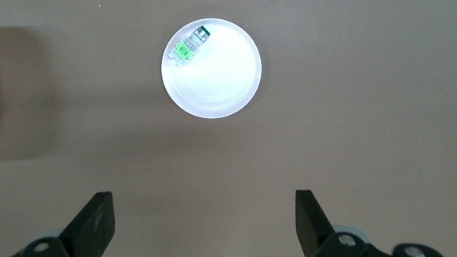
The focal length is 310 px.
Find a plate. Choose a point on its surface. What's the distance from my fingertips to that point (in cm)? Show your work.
Where the fingertips would meet: at (204, 196), depth ≈ 16.4 cm
Plate: at (211, 87), depth ≈ 58.7 cm
Ahead = object depth - fingertip depth = 58.7 - 16.4 = 42.3 cm
Right of the fingertips ≈ -1.5 cm
Down from the fingertips ≈ -5.4 cm
Total distance = √(ahead² + right² + down²) = √(42.3² + (-1.5)² + (-5.4)²) = 42.7 cm
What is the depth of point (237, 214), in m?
0.62
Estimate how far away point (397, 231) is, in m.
0.62
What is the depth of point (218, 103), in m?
0.59
